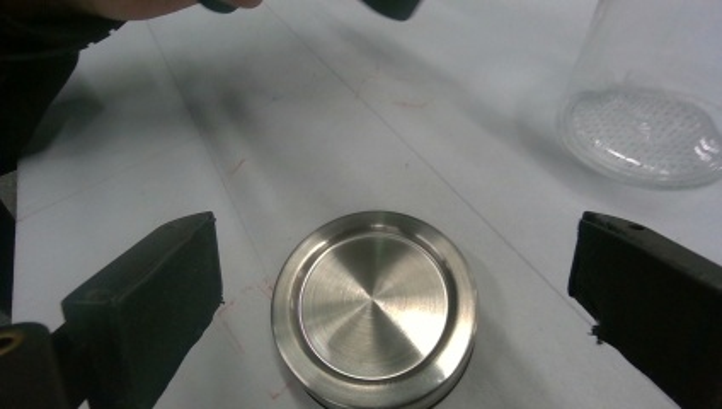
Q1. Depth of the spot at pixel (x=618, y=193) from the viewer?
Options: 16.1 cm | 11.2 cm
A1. 16.1 cm

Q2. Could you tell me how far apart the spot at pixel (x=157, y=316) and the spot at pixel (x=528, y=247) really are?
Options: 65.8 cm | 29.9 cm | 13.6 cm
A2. 13.6 cm

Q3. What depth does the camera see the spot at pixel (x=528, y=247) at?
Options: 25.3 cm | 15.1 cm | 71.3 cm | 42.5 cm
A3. 15.1 cm

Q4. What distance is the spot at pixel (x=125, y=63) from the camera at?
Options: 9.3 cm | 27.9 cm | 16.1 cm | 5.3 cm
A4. 27.9 cm

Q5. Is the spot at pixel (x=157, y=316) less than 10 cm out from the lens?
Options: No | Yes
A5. Yes

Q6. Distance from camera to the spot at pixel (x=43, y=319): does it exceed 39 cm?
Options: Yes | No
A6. No

